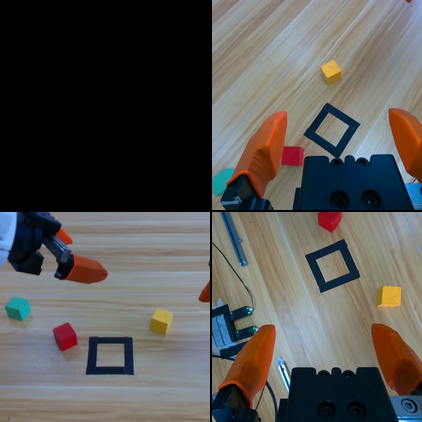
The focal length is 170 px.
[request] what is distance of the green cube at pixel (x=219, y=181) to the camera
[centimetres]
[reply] 37.8 cm
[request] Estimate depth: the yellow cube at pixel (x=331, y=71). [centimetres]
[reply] 43.7 cm
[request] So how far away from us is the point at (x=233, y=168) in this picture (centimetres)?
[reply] 42.4 cm
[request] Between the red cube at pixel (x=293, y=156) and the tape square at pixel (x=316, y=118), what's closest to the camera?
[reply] the red cube
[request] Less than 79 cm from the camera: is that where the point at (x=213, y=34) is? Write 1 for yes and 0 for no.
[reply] 1
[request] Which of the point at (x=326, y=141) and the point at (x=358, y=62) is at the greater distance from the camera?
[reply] the point at (x=358, y=62)
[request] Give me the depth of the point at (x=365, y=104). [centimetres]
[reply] 43.6 cm
